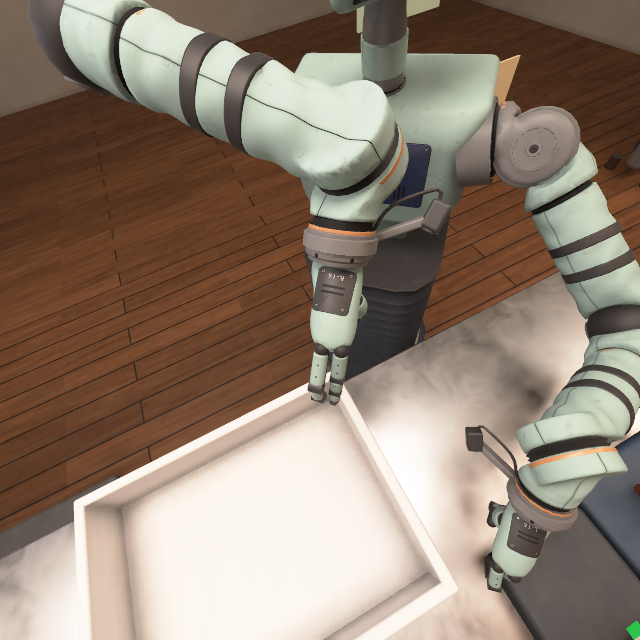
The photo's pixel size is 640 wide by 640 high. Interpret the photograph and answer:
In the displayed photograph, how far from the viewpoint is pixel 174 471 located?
520 millimetres

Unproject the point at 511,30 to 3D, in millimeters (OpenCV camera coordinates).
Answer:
(2025, -3061, 3358)

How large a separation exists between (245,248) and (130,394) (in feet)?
3.509

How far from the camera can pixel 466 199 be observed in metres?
2.084

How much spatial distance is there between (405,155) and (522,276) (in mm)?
1802

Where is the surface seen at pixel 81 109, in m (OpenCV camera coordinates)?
(-2.612, -2.306, 3.479)

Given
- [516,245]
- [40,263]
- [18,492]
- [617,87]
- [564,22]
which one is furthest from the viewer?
[564,22]

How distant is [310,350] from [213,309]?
64.0 centimetres

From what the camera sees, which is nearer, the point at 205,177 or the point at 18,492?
the point at 18,492

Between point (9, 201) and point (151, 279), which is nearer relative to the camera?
point (151, 279)

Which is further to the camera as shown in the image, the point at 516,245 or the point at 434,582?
the point at 516,245

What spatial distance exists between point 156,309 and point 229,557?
65.86 inches

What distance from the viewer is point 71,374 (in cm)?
170.3

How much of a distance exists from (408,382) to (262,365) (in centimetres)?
110.4

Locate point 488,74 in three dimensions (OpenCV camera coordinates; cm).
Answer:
(24.5, -35.8, 46.2)

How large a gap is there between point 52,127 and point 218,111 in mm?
4506

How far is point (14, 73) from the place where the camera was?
11.196ft

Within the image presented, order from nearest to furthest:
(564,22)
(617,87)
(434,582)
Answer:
(434,582), (617,87), (564,22)

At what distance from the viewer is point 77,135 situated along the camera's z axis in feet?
10.377

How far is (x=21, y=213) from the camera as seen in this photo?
2551 millimetres

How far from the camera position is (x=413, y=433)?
0.563 meters

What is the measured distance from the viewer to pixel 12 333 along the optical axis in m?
1.899

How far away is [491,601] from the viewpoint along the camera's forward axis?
438 millimetres
